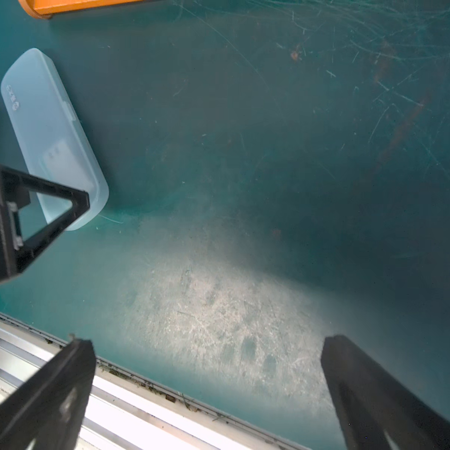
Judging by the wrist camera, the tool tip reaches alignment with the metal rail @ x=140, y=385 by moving down.
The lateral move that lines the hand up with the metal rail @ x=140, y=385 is 6.3 cm to the left.
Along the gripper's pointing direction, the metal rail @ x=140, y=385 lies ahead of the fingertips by 8.4 cm.
